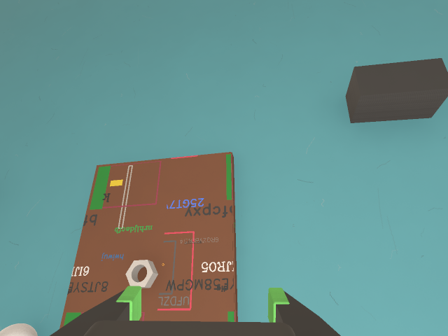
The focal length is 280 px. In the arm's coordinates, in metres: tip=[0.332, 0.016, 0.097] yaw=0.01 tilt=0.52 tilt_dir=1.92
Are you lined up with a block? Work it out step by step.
Block: at (397, 91)
Where the gripper would land: (219, 303)
Gap right in the image ≈ 0.147 m
Gap up in the image ≈ 0.152 m
Image right, in the arm's axes = (cos(yaw), sin(yaw)) = (cos(0.01), sin(0.01)) = (1.000, 0.010)
Image up, in the arm's axes = (-sin(yaw), cos(yaw)) = (-0.010, 1.000)
Move = gap right × image right + gap up × image up = 0.147 × (1.000, 0.010) + 0.152 × (-0.010, 1.000) = (0.145, 0.153) m
Goal = tip + move = (0.332, 0.016) + (0.145, 0.153) = (0.477, 0.169) m
Length of the move = √(0.145² + 0.153²) = 0.211 m
Lined up (within 0.02 m)? 0.211 ≥ 0.02, so no
